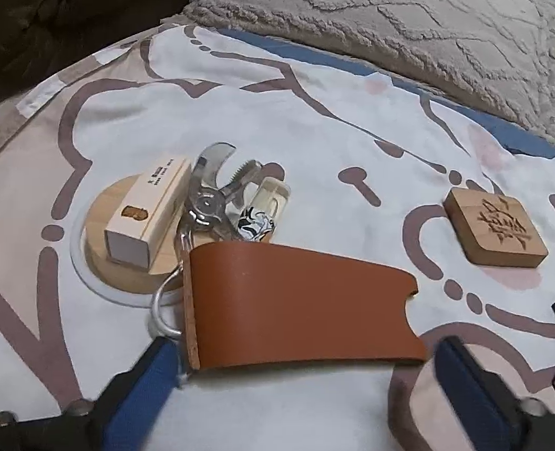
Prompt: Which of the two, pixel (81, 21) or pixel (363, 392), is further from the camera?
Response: Pixel (81, 21).

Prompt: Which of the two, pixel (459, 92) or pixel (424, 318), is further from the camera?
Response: Pixel (459, 92).

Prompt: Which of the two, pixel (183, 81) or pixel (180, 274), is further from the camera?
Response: Pixel (183, 81).

